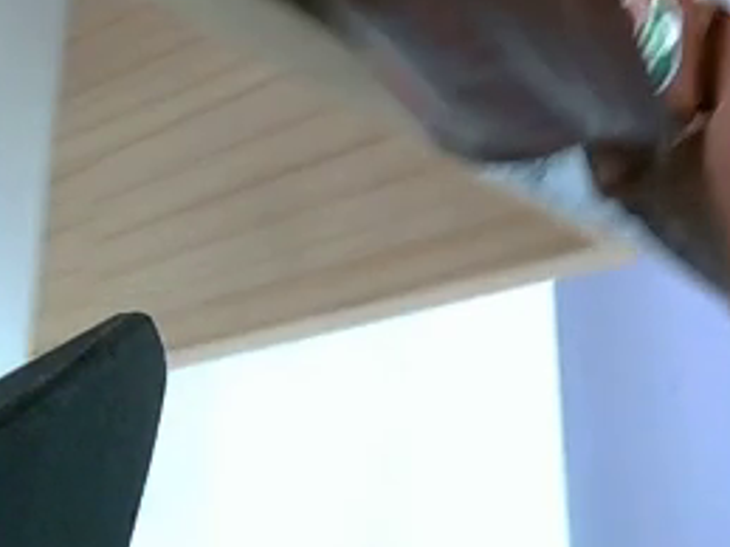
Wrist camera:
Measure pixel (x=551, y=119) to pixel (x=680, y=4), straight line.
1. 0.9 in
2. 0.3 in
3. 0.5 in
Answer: 1
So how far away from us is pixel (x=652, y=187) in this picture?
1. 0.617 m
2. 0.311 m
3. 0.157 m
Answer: 3
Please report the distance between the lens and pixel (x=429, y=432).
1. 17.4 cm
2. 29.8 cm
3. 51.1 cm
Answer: 3
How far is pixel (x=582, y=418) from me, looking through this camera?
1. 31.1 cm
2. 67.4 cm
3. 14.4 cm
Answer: 2
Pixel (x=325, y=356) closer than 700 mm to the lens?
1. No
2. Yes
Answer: 2
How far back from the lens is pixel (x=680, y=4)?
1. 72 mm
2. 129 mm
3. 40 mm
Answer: 2
